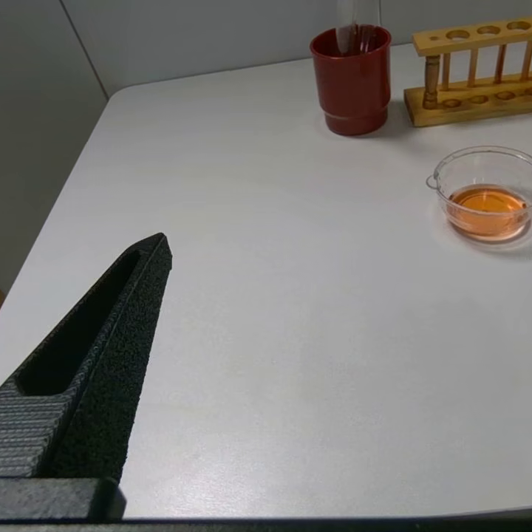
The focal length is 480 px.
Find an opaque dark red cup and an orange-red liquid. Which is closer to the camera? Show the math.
Opaque dark red cup: at (352, 76), depth ≈ 46.6 cm
Orange-red liquid: at (493, 224), depth ≈ 36.6 cm
Compare the depths: 36.6 < 46.6
Answer: orange-red liquid
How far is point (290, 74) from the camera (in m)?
0.626
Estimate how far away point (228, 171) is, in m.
0.494
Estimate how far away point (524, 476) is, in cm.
25.6
